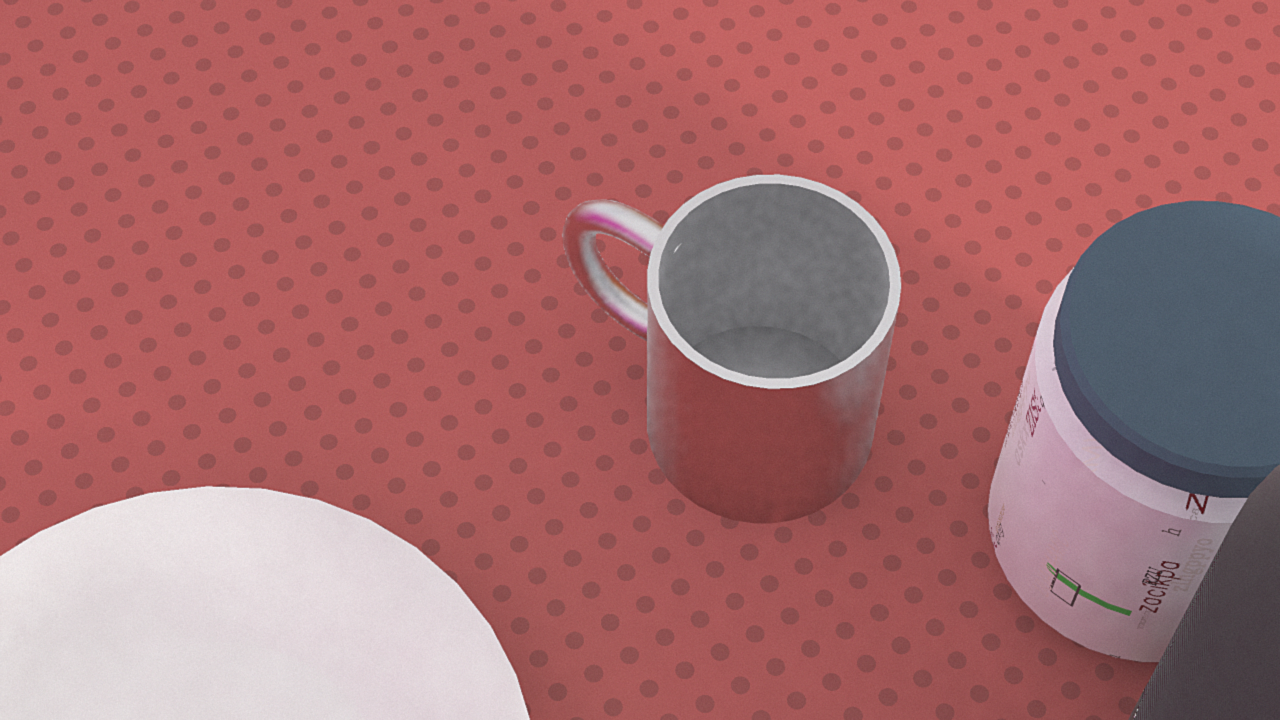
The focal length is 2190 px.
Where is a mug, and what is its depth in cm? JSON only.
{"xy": [755, 315], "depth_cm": 67.9}
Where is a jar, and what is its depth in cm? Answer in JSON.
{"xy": [1142, 423], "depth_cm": 53.9}
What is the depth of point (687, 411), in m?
0.613
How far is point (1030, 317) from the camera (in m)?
0.691
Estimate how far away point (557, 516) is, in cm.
65.5
